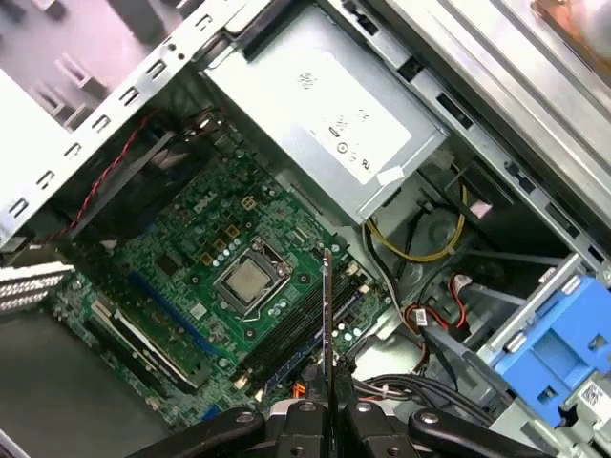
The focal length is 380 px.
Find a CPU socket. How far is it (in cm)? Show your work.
Location: (260, 272)
Edge pixels: (227, 302), (276, 254)
Span in pixels = sqrt((276 - 227)**2 + (302 - 254)**2) = 69 px
Physical span ~ 6.6 cm
Depth = focal length * physical span / span in pixels = 380 * 6.6 / 69 = 36.3 cm
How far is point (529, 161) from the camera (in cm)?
21.7
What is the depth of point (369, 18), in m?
0.219
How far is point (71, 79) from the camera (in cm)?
36.9
